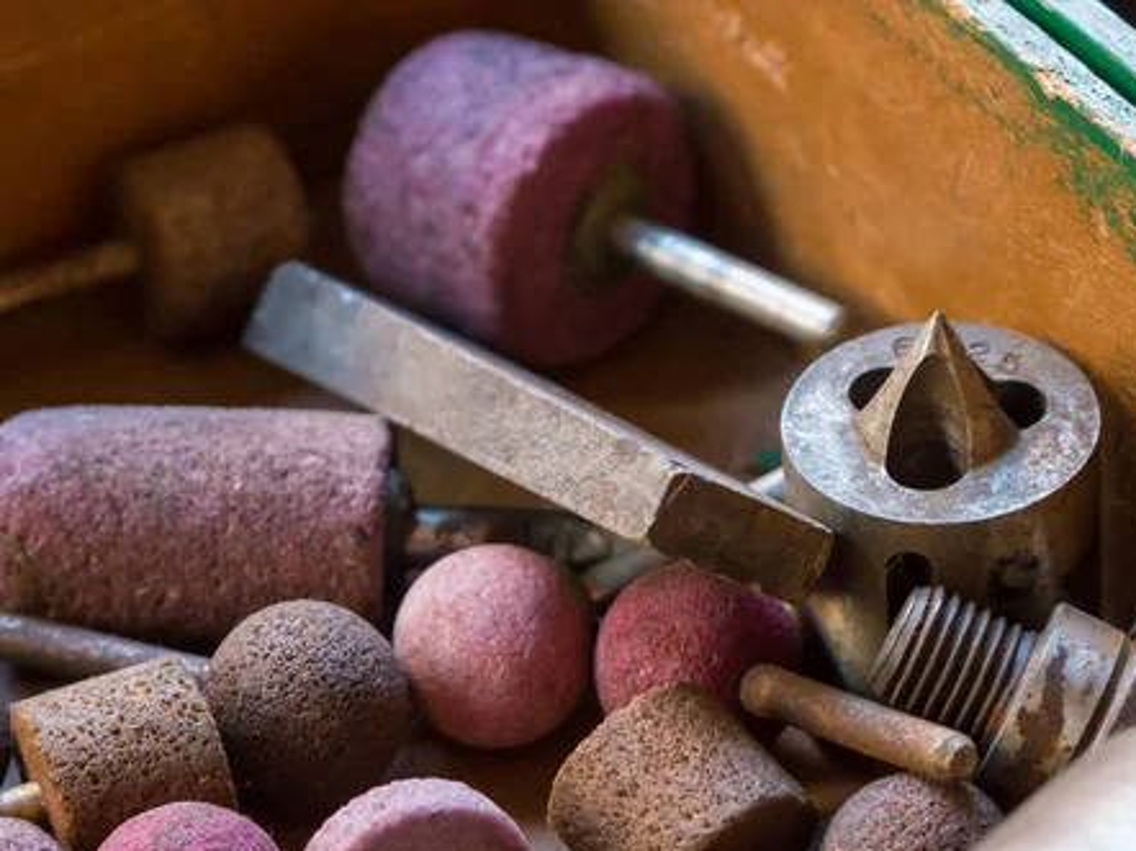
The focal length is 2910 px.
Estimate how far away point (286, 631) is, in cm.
30.9
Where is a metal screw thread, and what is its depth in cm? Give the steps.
Position in the image: (952, 662)
Edges: (885, 638), (1013, 685)
Span in the image = sqrt((1013 - 885)**2 + (685 - 638)**2) = 136 px
True span ~ 1.4 cm
Distance from the camera = focal length * true span / span in the image = 2910 * 1.4 / 136 = 30.0 cm
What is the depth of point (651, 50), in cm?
37.7
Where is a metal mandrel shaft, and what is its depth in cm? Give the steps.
Position in the image: (859, 723)
Edges: (741, 680), (977, 764)
Span in the image = sqrt((977 - 741)**2 + (764 - 680)**2) = 251 px
True span ~ 2.6 cm
Distance from the camera = focal length * true span / span in the image = 2910 * 2.6 / 251 = 30.1 cm
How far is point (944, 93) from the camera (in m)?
0.324
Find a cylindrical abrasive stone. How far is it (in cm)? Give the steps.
Position in the image: (510, 191)
Edges: (350, 152), (682, 224)
Span in the image = sqrt((682 - 350)**2 + (224 - 152)**2) = 340 px
True span ~ 4.2 cm
Distance from the camera = focal length * true span / span in the image = 2910 * 4.2 / 340 = 35.9 cm
